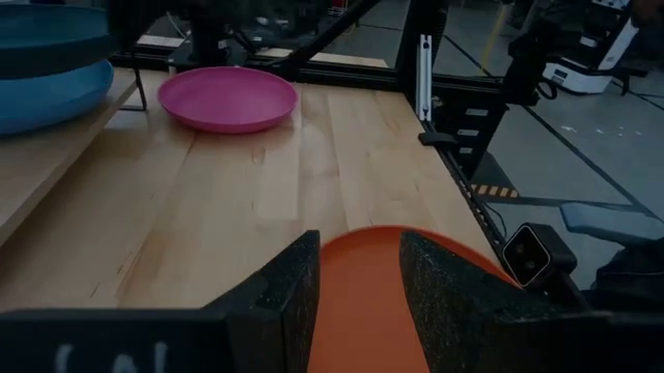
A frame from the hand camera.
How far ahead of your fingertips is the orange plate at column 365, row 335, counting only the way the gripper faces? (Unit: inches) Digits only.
4.1
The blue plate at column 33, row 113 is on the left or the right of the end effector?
left
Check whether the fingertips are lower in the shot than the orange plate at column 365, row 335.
no
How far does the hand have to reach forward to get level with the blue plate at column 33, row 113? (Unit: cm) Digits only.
21.2
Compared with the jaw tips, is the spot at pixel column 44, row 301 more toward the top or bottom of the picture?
bottom
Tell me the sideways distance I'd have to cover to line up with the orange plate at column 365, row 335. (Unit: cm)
right 1.3
